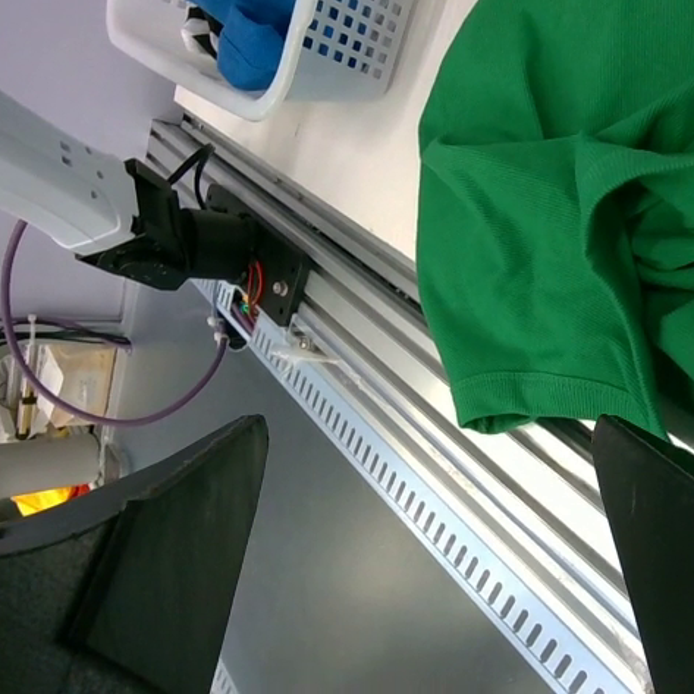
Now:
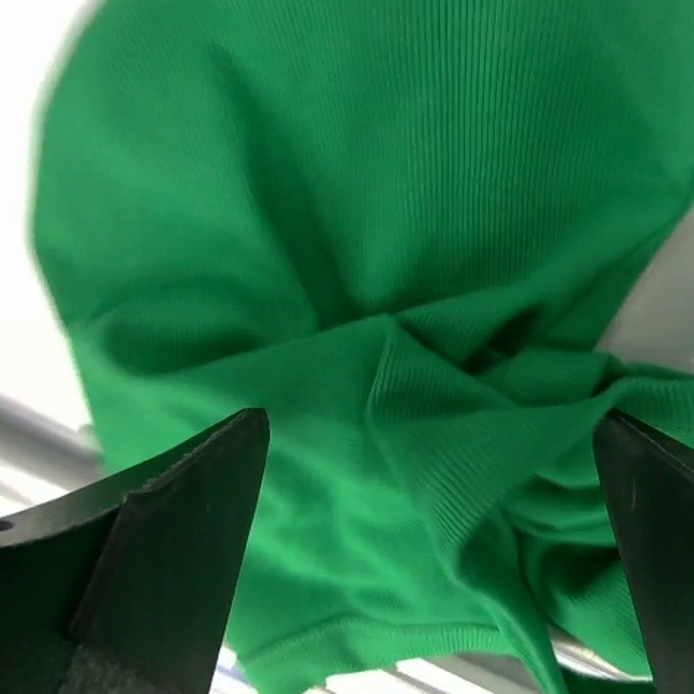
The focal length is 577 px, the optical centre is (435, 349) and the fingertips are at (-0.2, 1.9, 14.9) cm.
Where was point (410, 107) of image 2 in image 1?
[610, 18]
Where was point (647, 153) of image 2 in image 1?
out of view
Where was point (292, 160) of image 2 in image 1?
[549, 61]
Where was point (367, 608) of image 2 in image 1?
[540, 364]
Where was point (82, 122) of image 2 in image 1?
[458, 55]
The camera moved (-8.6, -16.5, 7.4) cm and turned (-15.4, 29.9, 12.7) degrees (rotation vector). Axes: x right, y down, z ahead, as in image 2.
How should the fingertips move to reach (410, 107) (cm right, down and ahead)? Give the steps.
In image 1: (610, 18)
Lens distortion: small
With the camera's turn undone = (610, 18) rotated by (15.4, -29.9, -12.7) degrees = (188, -244)
Shift in y = -244 - 107 = -351 px
Pixels from centre = -244 - 349 = -593 px
Depth = (focal length × move down - pixels from centre × move ahead) / shift = (577 × (-16.5) - (-593) × 7.4) / (-351) = (-9520.5 - (-4388.2)) / (-351) = -5132.3 / (-351) = 14.6 cm
Right of the camera = (x - centre x) × depth / focal length = (410 - 435) × 14.6 / 577 = -0.6 cm
Down from the camera = (y - centre y) × depth / focal length = (107 - 349) × 14.6 / 577 = -6.1 cm
From the fingertips = (right, down, depth) - fingertips = (-0.6, -6.1, 14.6) - (-0.2, 1.9, 14.9) = (-0.4, -8.0, -0.3) cm
Between the fingers? no
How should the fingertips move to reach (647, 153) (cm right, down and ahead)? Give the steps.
In image 1: out of view, so can't triangulate
Depth ≈ 14.8 cm
Right of the camera = (x - centre x) × depth / focal length = (647 - 435) × 14.8 / 577 = 5.4 cm
Down from the camera = (y - centre y) × depth / focal length = (153 - 349) × 14.8 / 577 = -5.0 cm
From the fingertips = (right, down, depth) - fingertips = (5.4, -5.0, 14.8) - (-0.2, 1.9, 14.9) = (5.6, -6.9, -0.1) cm
Between the fingers? no
